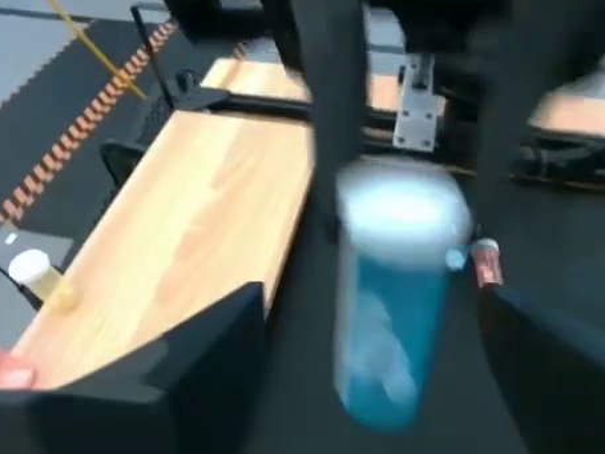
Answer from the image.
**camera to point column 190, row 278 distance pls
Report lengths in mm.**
It's 400 mm away.

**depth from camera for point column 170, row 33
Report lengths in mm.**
I'd say 2429 mm.

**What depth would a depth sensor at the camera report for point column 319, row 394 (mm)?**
Point column 319, row 394 sits about 370 mm away.

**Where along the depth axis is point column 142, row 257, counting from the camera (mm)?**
Close to 418 mm.

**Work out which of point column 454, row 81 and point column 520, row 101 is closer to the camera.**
I'd say point column 520, row 101.

